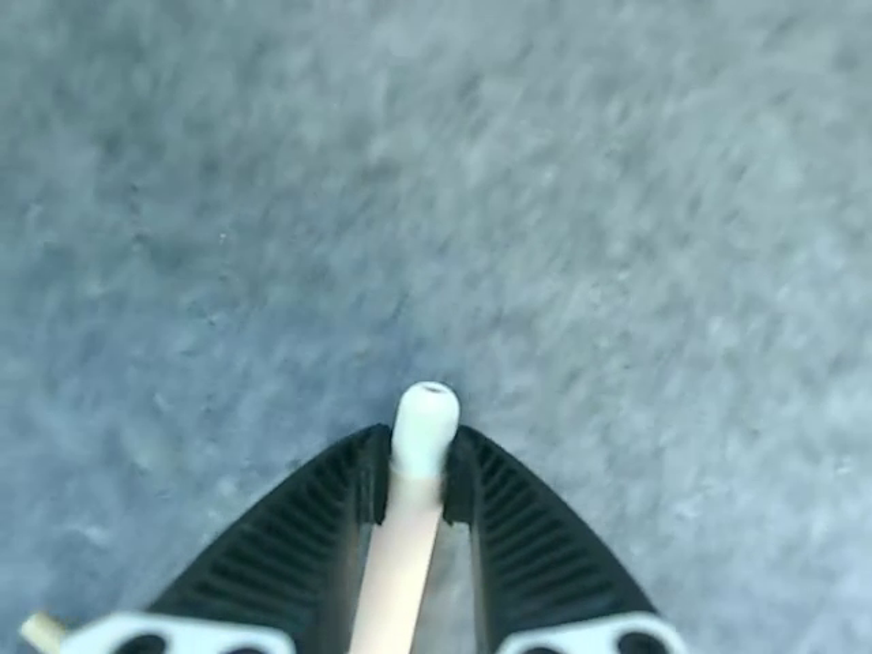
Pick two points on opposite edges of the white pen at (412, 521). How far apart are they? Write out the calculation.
True span ≈ 1.0 cm
Edge pixels: (386, 516), (437, 527)
Span in the image = √((437 − 386)² + (527 − 516)²) = 52 px
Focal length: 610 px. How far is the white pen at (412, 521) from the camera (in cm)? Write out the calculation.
Distance from the camera = focal length × true span / span in the image = 610 × 1.0 / 52 = 11.7 cm
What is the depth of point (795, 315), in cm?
11.4
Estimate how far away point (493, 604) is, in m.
0.083
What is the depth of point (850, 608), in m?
0.124
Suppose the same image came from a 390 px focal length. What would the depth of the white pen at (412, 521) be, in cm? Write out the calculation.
Distance from the camera = focal length × true span / span in the image = 390 × 1.0 / 52 = 7.5 cm
